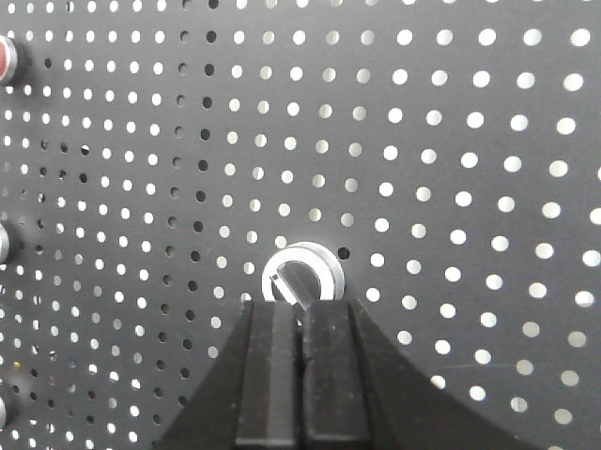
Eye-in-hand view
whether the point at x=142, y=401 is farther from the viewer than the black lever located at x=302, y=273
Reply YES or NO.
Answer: YES
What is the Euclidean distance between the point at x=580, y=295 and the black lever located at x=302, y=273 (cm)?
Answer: About 11.0 centimetres apart.
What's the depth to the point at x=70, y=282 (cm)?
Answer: It's roughly 27.5 centimetres from the lens.
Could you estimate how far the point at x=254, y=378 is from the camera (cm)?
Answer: Depth: 8.4 centimetres.
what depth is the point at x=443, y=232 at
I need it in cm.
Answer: It's about 19.8 centimetres away.
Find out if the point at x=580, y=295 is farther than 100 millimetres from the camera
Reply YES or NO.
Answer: YES
